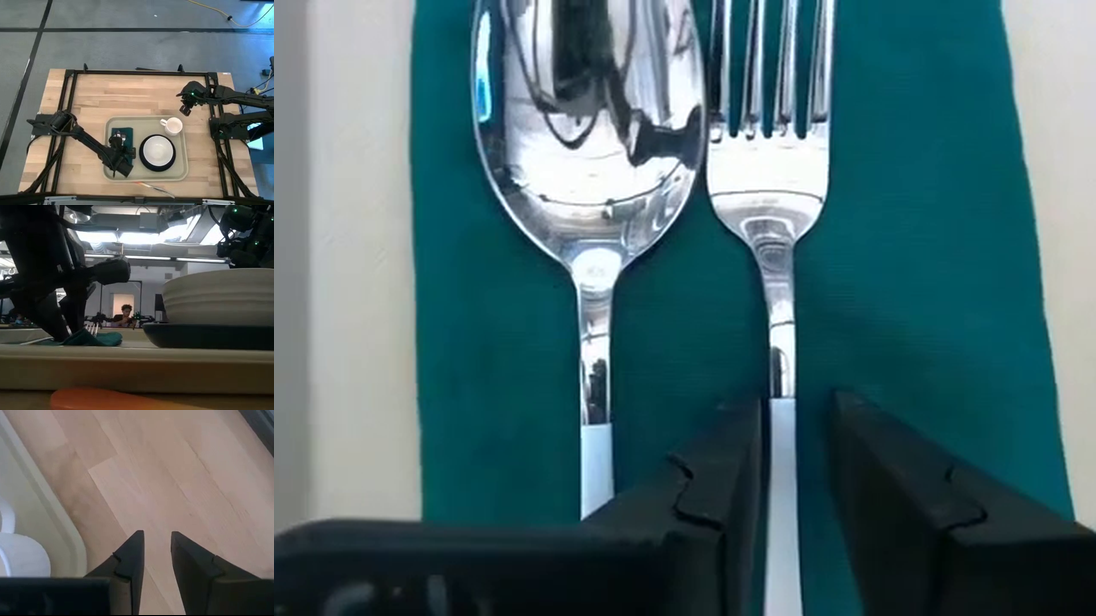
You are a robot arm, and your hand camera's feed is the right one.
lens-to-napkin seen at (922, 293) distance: 4.2 in
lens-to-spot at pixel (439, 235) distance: 4.0 in
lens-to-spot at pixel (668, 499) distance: 2.4 in
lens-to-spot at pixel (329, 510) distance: 4.0 in
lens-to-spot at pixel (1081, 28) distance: 5.2 in
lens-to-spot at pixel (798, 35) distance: 4.2 in
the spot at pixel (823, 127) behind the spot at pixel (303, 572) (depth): 2.7 in
